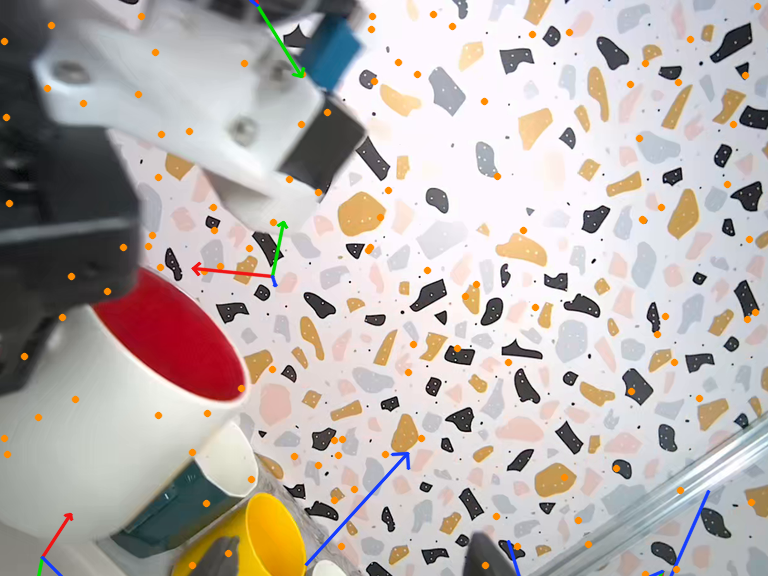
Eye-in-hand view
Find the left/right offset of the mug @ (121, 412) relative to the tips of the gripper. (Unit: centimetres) I'd say 7.6 cm to the left.
